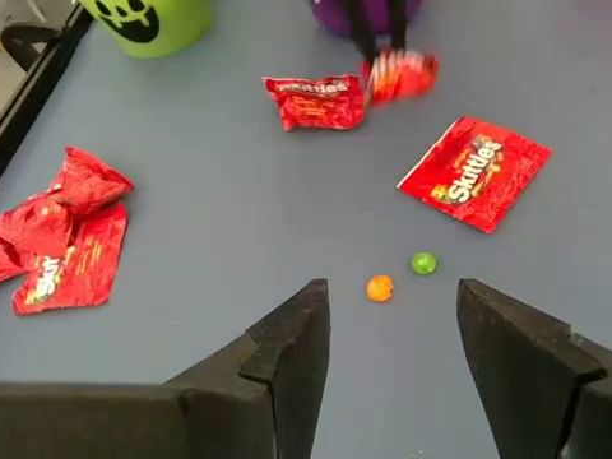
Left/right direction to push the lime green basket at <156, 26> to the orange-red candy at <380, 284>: right.
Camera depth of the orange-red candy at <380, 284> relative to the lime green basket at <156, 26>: closer.
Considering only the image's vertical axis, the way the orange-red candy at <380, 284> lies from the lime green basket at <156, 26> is down.
